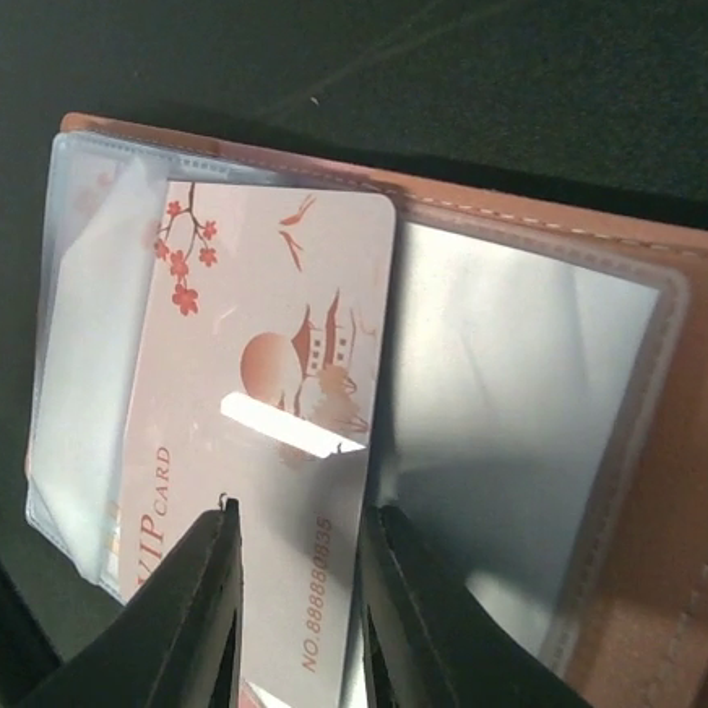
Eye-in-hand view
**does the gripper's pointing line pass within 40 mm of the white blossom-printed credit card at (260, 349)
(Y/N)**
Y.

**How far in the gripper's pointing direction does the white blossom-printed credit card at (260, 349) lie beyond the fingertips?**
Looks like 2.1 cm.

